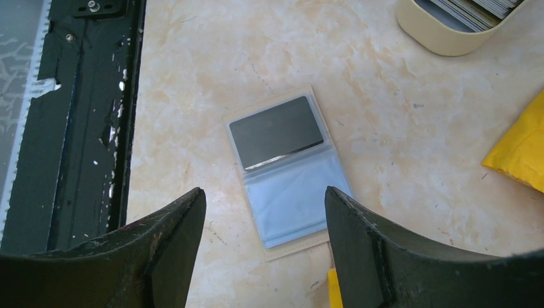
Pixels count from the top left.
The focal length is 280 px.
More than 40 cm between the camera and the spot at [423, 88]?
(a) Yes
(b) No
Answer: b
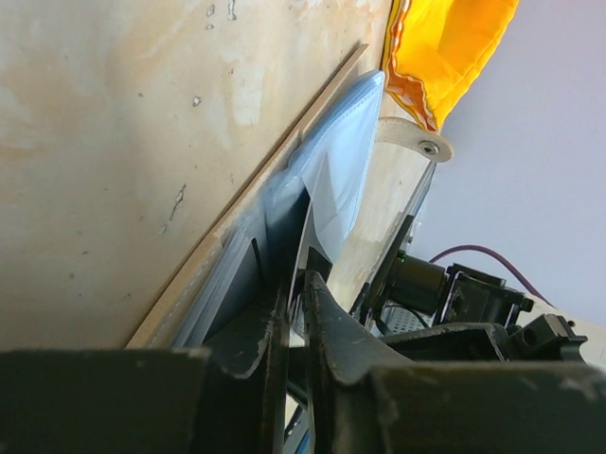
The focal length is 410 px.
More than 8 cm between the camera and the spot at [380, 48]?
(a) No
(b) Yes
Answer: b
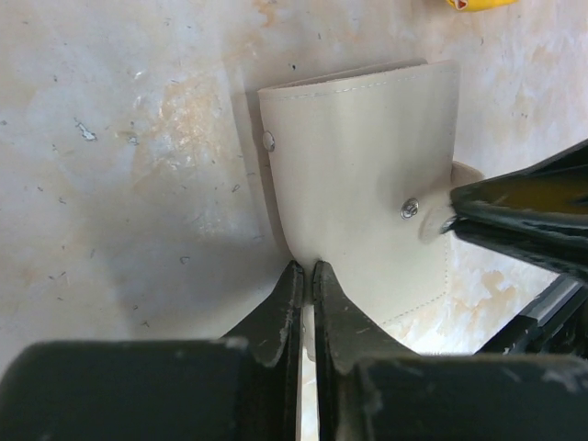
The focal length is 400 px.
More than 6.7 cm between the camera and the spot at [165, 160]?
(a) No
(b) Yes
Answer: b
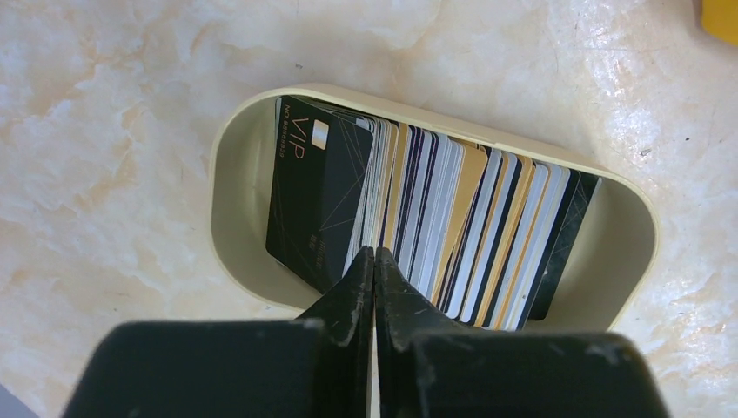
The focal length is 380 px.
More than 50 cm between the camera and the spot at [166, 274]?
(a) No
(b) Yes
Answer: a
